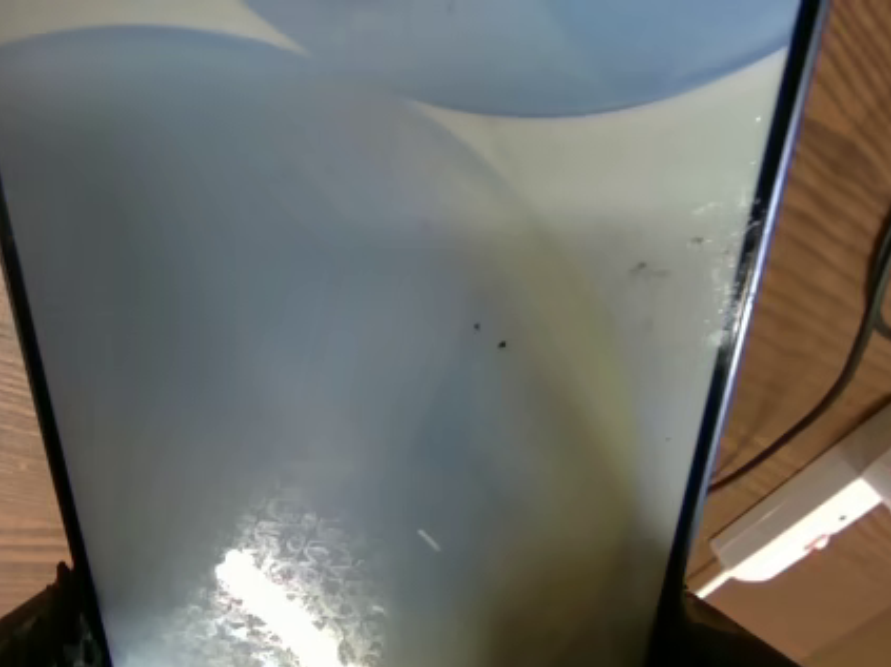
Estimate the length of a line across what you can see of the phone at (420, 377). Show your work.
True size ≈ 7.6 cm
Endpoints: (30, 377), (734, 377)
Apparent size = 734 − 30 = 704 px
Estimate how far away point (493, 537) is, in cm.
8.1
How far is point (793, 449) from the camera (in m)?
0.401
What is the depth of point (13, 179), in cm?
6.6
